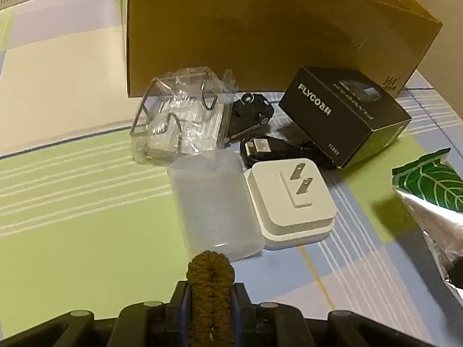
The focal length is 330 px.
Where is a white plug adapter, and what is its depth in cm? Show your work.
Position in the image: (291, 204)
Endpoints: (281, 160), (305, 243)
Apparent size = sqrt((305 - 281)^2 + (243 - 160)^2) = 86 px
True size ≈ 6.4 cm
Distance = focal length * true size / apparent size = 330 * 6.4 / 86 = 24.6 cm
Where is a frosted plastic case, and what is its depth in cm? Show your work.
Position in the image: (215, 207)
Endpoints: (179, 216), (250, 198)
Apparent size = sqrt((250 - 179)^2 + (216 - 198)^2) = 73 px
True size ≈ 5.2 cm
Distance = focal length * true size / apparent size = 330 * 5.2 / 73 = 23.5 cm
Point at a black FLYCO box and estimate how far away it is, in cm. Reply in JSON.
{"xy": [345, 115], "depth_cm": 22.9}
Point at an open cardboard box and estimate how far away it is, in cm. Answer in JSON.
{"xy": [267, 32], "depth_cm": 25.6}
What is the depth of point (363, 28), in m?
0.264
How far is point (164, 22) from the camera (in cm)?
22.7
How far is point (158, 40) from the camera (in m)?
0.241
